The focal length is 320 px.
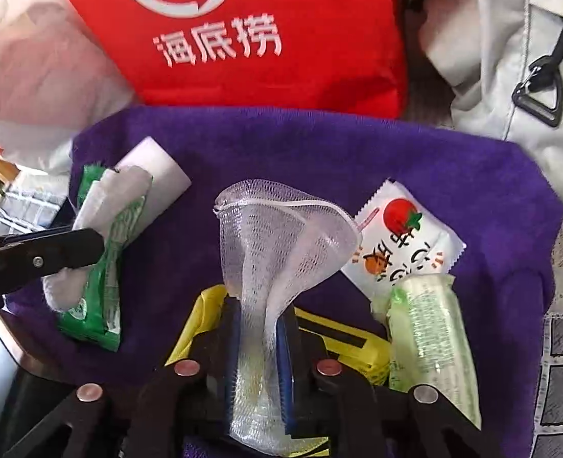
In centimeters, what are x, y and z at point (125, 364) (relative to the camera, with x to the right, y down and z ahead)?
(-9.7, 8.7, 17.0)

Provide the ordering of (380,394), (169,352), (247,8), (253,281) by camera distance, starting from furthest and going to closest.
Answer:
(169,352)
(247,8)
(253,281)
(380,394)

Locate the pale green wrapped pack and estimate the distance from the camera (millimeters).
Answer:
(429,339), 97 millimeters

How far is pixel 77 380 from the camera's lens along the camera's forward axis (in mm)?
142

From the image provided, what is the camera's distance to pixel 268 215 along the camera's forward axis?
12.8 cm

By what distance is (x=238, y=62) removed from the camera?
7.25 inches

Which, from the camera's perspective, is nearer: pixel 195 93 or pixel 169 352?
pixel 169 352

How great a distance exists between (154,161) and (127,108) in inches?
3.95

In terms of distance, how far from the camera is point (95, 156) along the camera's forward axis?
238 millimetres

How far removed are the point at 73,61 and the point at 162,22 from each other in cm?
12.6

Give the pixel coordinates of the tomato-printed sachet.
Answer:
(403,242)

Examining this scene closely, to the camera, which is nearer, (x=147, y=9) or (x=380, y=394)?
(x=380, y=394)

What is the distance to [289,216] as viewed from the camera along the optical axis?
0.424 ft

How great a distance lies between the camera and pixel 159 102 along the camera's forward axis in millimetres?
249

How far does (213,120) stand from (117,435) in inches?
8.30

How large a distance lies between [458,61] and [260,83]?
0.131m

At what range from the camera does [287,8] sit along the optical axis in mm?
141

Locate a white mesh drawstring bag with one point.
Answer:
(281,237)

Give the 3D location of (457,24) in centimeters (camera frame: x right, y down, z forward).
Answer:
(10.9, -12.1, 13.8)

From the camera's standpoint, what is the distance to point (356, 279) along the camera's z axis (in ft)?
0.543
